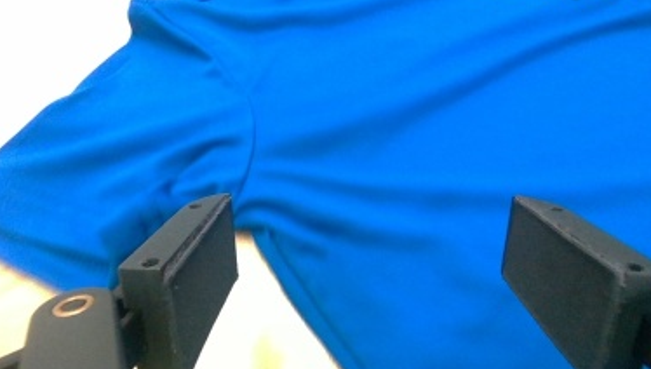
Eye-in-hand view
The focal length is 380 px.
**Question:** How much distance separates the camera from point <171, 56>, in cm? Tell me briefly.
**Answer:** Relative to the camera, point <171, 56> sits at a depth of 20.4 cm.

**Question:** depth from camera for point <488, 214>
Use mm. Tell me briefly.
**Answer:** The distance between the lens and point <488, 214> is 149 mm.

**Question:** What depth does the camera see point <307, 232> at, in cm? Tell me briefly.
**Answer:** Point <307, 232> has a depth from the camera of 14.8 cm.

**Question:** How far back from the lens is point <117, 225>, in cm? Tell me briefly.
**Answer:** Seen from the camera, point <117, 225> lies at a depth of 15.1 cm.

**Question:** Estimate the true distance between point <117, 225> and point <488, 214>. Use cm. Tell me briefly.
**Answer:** In the real scene, point <117, 225> and point <488, 214> are separated by 14.8 cm, point to point.

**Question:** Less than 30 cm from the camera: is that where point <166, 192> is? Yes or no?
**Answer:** Yes

